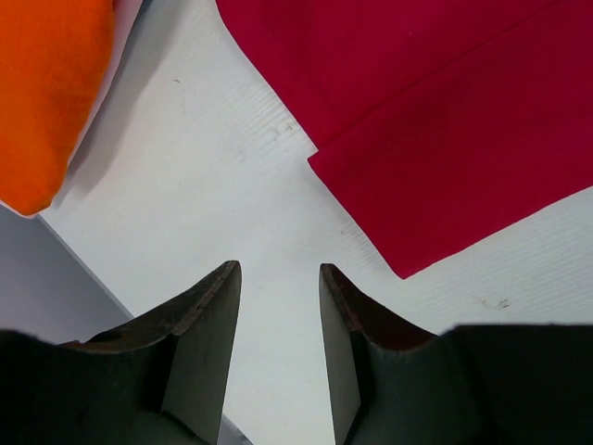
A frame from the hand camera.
Operator: Which is nearer to the camera, would you say: the surface at [243, 430] or the surface at [73, 71]? Answer in a sentence.
Robot: Of the surface at [243, 430] and the surface at [73, 71], the one in front from the camera's view is the surface at [73, 71].
Operator: From the orange shirt at [46, 94], how far is the surface at [268, 226] in centimeters? Answer in a sentence.
Robot: Taking depth into account, the orange shirt at [46, 94] and the surface at [268, 226] are 16 cm apart.
Operator: Give me the range from the camera to the orange shirt at [46, 94]. Answer in centimeters. Answer in a sentence.
Robot: The orange shirt at [46, 94] has a depth from the camera of 20 cm.
Operator: Where along the depth axis is the surface at [434, 61], counting from the camera in centimeters? Answer in a sentence.
Robot: The distance between the lens and the surface at [434, 61] is 20 cm.
Operator: If you measured from the camera, would the surface at [150, 173] or the surface at [527, 104] be closer? Answer in a sentence.
Robot: Of the surface at [150, 173] and the surface at [527, 104], the one in front from the camera's view is the surface at [527, 104].
Operator: Find the depth of the surface at [268, 226]. Answer in centimeters. Answer in a sentence.
Robot: Along the camera's viewing axis, the surface at [268, 226] is 27 cm out.
